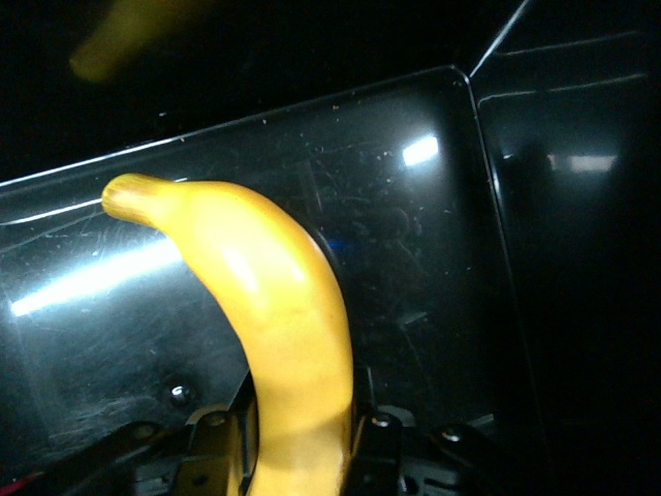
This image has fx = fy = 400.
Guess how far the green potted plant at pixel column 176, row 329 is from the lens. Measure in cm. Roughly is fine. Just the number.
no green potted plant in this image
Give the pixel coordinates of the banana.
column 280, row 301
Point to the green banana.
not in the image
